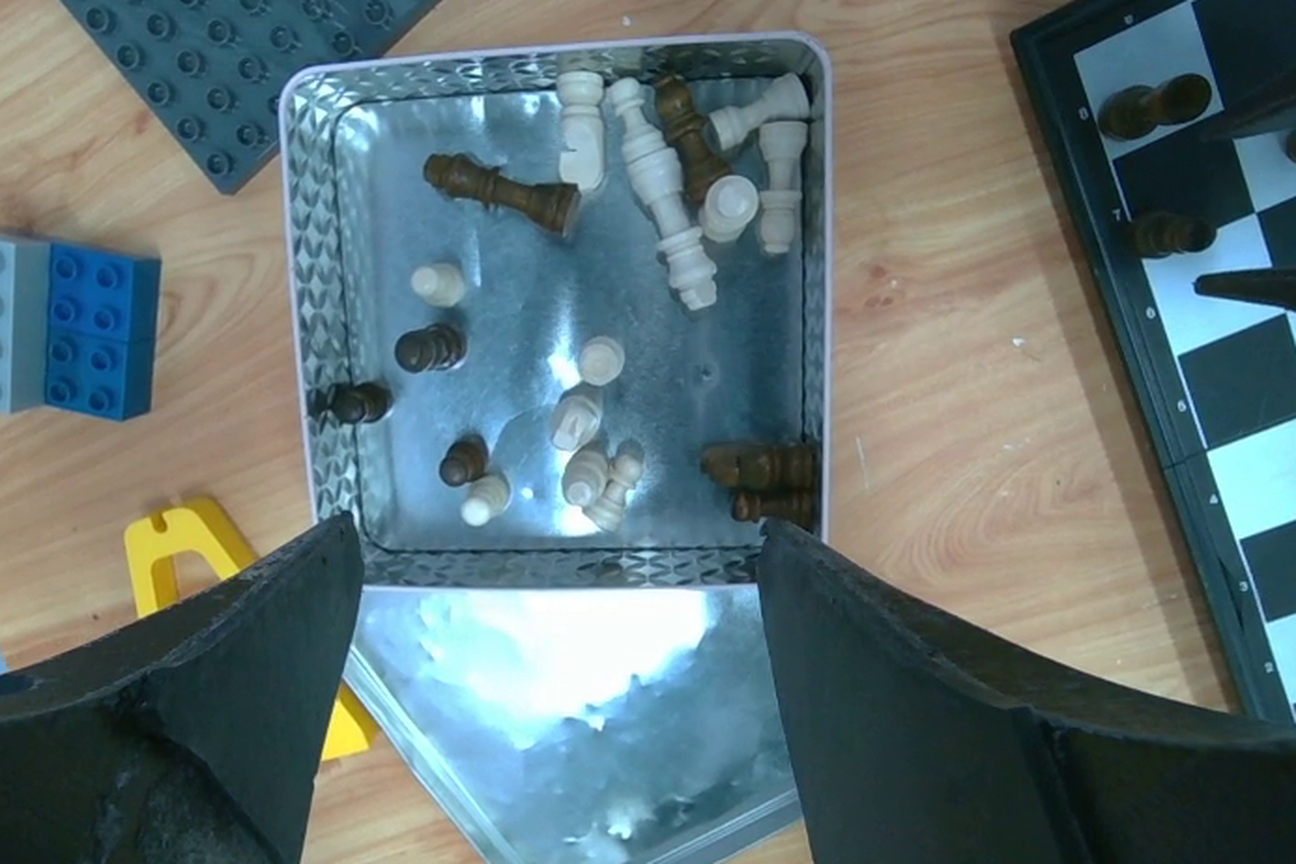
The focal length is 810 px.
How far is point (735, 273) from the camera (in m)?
0.294
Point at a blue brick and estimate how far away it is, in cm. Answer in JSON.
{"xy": [98, 367], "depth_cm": 30.8}
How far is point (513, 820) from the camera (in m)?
0.363
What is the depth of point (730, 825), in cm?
35.2
